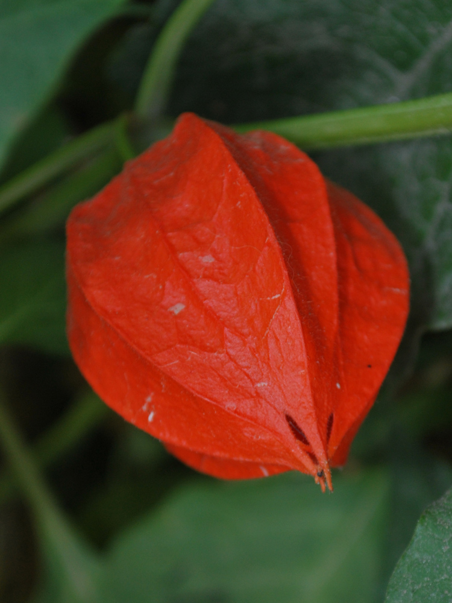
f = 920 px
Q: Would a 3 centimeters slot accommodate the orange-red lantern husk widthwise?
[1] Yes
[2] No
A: 2
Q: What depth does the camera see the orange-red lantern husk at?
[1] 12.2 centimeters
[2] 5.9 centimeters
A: 1
